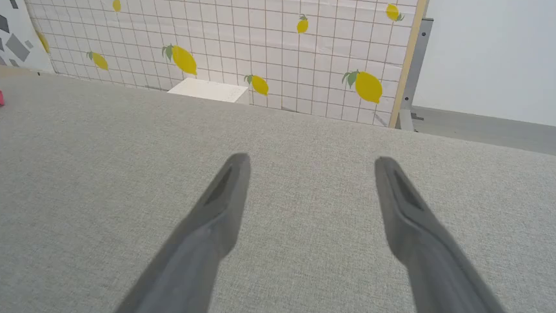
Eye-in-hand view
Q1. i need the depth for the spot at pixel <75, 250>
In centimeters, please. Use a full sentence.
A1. The estimated depth of the spot at pixel <75, 250> from the camera is 27.0 centimeters.

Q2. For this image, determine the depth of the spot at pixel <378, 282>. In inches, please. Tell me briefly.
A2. The depth of the spot at pixel <378, 282> is 9.6 inches.

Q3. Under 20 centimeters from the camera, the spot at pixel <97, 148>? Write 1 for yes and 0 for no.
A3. 0

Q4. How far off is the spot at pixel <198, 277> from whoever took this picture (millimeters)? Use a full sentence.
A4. From where the picture was taken, the spot at pixel <198, 277> is about 72 millimeters away.

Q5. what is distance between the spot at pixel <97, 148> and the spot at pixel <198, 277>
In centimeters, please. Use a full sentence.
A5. The direct distance between the spot at pixel <97, 148> and the spot at pixel <198, 277> works out to 36.0 centimeters.

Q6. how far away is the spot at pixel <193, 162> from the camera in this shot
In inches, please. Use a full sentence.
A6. The spot at pixel <193, 162> lies at roughly 14.1 inches from the camera.

